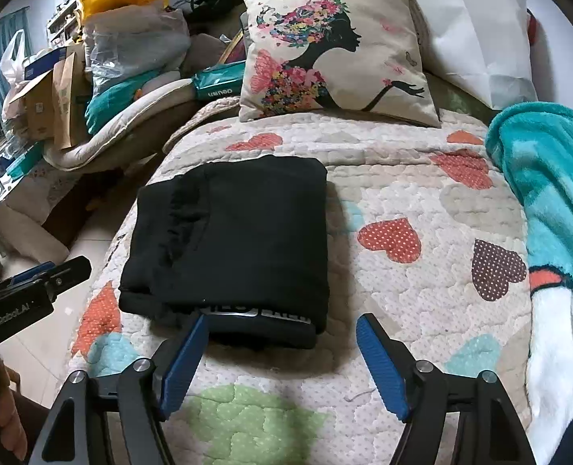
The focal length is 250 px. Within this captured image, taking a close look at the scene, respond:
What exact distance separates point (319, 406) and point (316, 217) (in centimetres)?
13.4

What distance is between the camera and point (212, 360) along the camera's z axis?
16.0cm

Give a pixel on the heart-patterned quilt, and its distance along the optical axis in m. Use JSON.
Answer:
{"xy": [405, 199], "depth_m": 0.254}

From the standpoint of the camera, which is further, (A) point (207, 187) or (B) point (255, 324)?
(A) point (207, 187)

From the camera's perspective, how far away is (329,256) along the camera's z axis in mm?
219

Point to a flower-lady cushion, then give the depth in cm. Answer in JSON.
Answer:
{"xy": [333, 51], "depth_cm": 33.1}

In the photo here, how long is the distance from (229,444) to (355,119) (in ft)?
1.523

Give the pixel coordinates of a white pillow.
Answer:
(477, 35)

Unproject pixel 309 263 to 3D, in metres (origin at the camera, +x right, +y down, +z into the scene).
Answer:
(0.014, 0.019, 0.152)

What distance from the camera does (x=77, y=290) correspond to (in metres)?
0.661

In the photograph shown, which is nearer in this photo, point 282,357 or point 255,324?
point 255,324

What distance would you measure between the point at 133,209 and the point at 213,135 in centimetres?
19.9

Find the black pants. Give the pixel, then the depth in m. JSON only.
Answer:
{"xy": [237, 247], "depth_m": 0.159}

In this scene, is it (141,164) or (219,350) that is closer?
(219,350)

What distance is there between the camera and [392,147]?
0.293 m

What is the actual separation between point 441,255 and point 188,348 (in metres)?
0.221

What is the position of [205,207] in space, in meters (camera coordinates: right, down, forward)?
(-0.069, -0.022, 0.204)

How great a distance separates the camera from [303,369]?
0.496 feet

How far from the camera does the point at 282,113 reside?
432 mm

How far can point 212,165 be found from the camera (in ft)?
0.740

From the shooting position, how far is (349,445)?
0.354 feet
